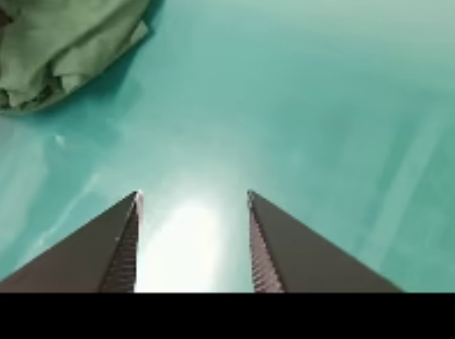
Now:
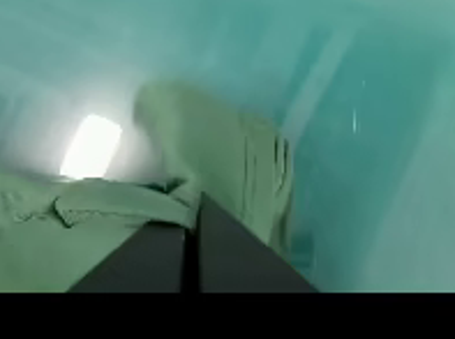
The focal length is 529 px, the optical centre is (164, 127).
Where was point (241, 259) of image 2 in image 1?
on the gripper
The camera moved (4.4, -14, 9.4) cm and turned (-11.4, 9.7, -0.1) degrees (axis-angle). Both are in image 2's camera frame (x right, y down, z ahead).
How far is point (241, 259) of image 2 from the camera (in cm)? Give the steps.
Match in image 1: it moves with the camera, so can't triangulate
Estimated depth: about 11.7 cm
